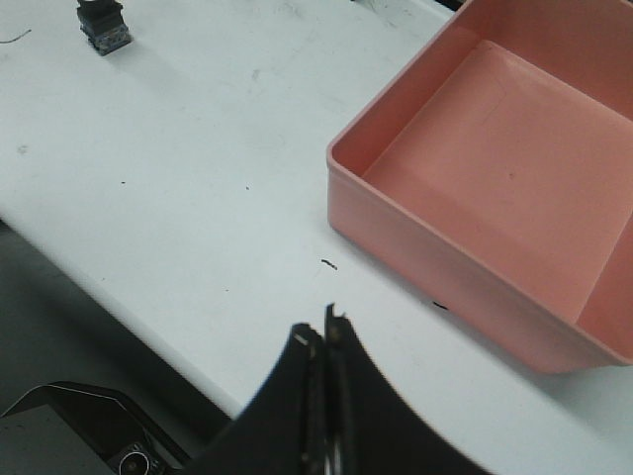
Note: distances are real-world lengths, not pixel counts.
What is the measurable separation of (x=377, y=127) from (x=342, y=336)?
31.7cm

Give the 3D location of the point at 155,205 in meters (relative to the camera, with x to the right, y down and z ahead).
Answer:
(-0.135, -0.018, 0.418)

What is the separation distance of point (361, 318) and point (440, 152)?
18.1 cm

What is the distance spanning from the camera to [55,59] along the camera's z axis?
47.9 centimetres

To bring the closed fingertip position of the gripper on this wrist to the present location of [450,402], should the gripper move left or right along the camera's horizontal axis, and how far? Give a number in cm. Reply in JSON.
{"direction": "right", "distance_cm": 9.9}

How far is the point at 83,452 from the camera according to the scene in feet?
2.612

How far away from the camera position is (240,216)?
42.1 cm

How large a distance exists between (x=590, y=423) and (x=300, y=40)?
1.439 feet

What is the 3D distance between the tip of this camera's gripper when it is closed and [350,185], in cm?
23.2

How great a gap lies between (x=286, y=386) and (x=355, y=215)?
0.957 ft

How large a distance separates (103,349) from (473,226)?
88.9 cm

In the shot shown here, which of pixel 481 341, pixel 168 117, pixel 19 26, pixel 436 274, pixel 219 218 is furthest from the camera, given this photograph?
pixel 19 26

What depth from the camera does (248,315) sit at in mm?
383

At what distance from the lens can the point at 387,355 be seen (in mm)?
378

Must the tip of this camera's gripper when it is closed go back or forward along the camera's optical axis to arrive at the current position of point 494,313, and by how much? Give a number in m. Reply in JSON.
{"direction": "forward", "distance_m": 0.231}

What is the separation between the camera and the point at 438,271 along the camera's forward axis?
354 mm

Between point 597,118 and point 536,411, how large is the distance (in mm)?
309

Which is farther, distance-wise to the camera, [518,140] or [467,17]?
[518,140]

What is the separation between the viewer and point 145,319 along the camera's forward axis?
374 millimetres

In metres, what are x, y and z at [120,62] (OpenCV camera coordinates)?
(-0.191, -0.161, 0.485)

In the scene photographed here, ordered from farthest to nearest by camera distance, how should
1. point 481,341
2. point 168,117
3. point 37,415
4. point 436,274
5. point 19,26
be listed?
point 37,415 > point 19,26 > point 168,117 > point 481,341 > point 436,274

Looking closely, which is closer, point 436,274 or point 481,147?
point 436,274

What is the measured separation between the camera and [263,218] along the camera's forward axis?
0.422 m

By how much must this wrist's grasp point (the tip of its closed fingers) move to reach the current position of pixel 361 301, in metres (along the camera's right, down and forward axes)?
(0.036, 0.029, 0.279)

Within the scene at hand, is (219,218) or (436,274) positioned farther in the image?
(219,218)

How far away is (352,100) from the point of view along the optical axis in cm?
49.0

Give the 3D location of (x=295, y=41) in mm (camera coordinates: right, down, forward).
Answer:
(-19, -197, 520)
